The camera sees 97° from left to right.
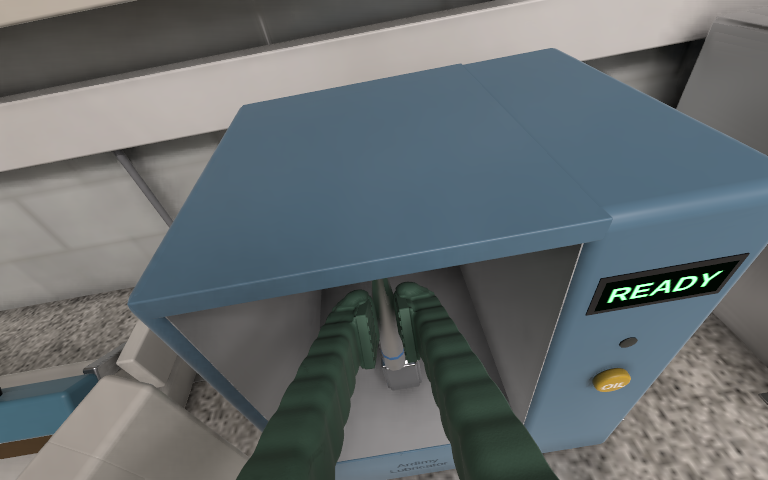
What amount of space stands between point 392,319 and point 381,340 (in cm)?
2.5

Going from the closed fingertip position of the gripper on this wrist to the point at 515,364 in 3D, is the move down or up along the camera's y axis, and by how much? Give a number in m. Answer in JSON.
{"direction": "down", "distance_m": 0.044}

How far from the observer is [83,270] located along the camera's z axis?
563 mm

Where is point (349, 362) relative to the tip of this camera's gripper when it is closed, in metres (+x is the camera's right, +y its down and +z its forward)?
(-0.018, 0.007, -0.064)

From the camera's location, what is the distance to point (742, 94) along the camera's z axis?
0.33 meters

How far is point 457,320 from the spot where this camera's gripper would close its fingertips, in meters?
0.17

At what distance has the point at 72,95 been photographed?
35.8 centimetres

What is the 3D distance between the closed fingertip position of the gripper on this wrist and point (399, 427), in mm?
135

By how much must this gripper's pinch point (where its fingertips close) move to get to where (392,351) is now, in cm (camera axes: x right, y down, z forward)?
(0.5, 3.0, 2.4)

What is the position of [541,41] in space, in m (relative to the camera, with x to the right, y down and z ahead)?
(0.170, -0.214, 0.368)

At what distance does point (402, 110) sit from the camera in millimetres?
237

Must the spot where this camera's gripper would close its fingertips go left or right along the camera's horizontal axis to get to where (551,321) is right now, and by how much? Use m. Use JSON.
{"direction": "right", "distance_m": 0.089}

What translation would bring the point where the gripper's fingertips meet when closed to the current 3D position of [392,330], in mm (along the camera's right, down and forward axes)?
(4, 11, 9)

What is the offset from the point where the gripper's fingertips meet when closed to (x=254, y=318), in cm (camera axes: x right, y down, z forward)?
(-8.8, 0.1, 0.1)

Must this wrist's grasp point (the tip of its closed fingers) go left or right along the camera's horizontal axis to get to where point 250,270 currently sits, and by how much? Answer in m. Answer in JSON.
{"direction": "left", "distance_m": 0.056}

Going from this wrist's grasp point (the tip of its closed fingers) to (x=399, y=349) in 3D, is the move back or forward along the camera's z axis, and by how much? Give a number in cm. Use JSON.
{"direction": "forward", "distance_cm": 2.6}

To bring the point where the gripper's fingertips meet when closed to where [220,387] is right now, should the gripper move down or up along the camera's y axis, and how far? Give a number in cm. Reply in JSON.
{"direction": "down", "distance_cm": 2.8}

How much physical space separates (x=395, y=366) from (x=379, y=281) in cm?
9.2

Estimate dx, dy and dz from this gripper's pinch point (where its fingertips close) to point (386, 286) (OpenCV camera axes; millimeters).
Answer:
(0, -23, -14)
